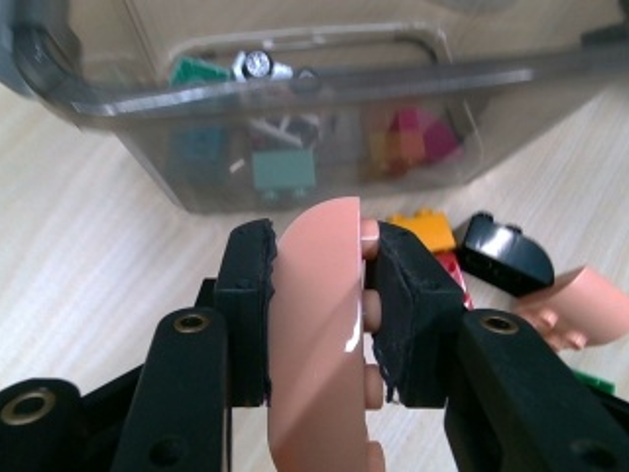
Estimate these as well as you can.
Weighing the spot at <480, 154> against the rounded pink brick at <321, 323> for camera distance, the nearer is the rounded pink brick at <321, 323>.
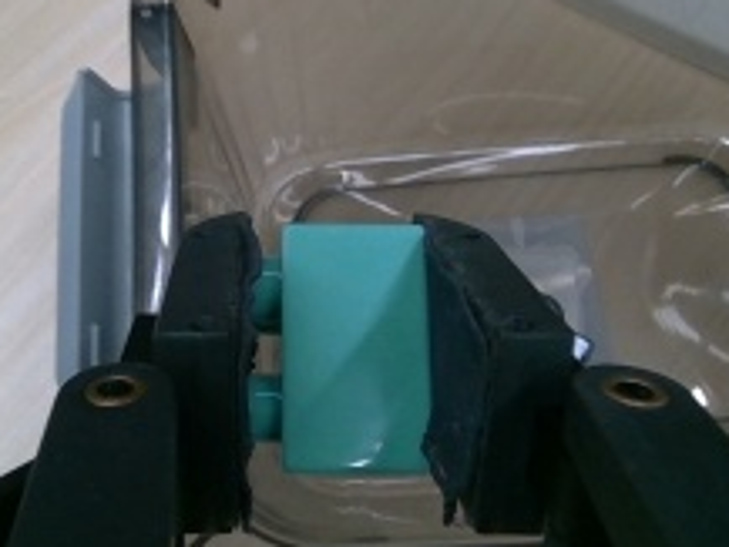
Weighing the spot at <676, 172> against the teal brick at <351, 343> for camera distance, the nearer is the teal brick at <351, 343>.
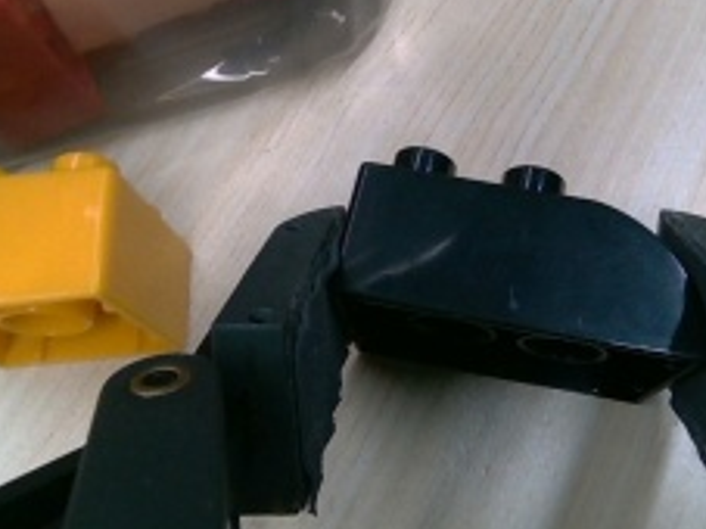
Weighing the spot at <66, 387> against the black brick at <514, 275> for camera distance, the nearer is the black brick at <514, 275>.
